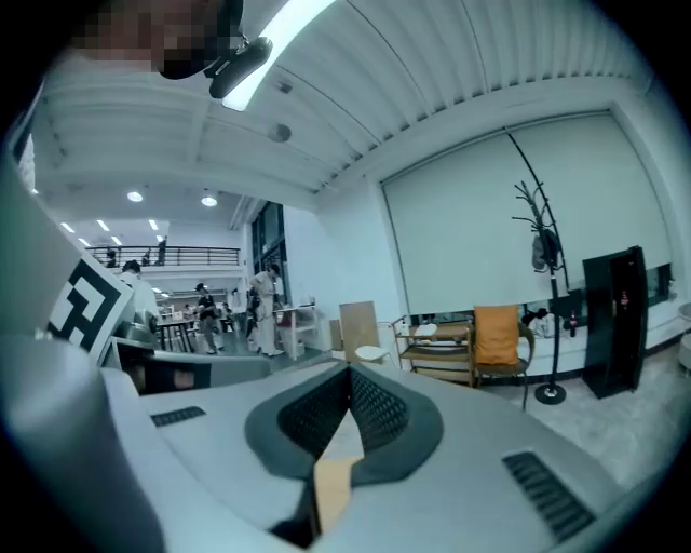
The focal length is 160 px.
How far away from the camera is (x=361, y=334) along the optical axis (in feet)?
6.943

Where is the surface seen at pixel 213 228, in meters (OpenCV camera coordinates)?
(-5.285, -1.962, 5.143)

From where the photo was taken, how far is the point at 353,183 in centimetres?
221.3

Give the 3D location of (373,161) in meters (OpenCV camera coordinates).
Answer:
(0.319, -1.527, 1.843)

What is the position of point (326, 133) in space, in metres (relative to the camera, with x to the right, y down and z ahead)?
(-0.256, -1.696, 1.521)

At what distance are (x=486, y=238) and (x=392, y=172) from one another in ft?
4.807

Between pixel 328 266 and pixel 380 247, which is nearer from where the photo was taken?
pixel 380 247

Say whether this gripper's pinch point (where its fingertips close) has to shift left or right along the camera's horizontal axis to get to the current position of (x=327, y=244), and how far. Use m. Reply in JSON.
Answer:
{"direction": "left", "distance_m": 0.332}

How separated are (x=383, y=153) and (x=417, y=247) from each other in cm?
126.0

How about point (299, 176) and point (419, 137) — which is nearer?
point (419, 137)

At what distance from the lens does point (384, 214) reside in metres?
2.013

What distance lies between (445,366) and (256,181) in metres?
3.227

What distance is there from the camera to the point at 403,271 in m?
1.979

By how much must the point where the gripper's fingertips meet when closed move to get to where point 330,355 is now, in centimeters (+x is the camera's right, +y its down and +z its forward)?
(-26.5, 114.3, 226.4)

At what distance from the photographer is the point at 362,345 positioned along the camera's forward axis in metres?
2.094

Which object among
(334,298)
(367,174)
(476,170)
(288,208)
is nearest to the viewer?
(476,170)

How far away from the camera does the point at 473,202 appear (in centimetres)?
139.0

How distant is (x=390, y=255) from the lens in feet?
6.183

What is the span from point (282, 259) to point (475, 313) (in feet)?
13.920

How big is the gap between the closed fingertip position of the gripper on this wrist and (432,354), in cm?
160.2

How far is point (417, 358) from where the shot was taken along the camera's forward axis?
1.358 metres

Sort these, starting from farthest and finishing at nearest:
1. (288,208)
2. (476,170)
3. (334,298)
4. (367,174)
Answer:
(288,208) → (334,298) → (367,174) → (476,170)

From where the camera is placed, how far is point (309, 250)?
2934 mm

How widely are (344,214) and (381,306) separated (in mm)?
1434

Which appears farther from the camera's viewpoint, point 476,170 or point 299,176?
point 299,176

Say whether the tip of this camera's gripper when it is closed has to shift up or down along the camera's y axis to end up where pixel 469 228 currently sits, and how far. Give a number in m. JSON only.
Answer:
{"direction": "up", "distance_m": 0.582}

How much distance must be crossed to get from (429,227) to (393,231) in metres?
0.464
